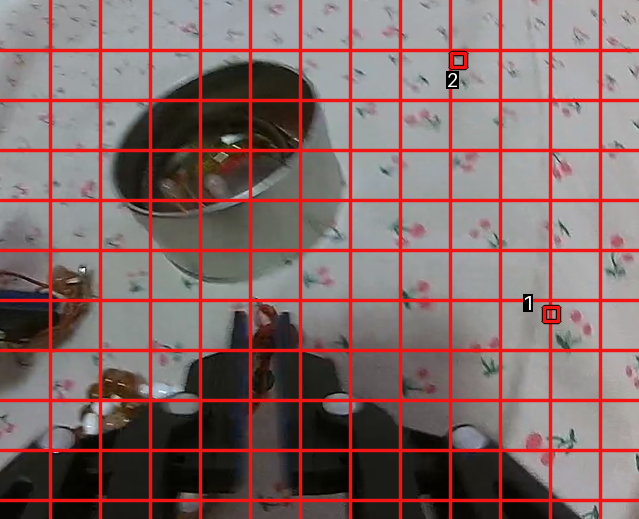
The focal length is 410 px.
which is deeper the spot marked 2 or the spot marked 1 spot marked 2
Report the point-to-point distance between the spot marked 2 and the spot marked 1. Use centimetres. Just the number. 15.0
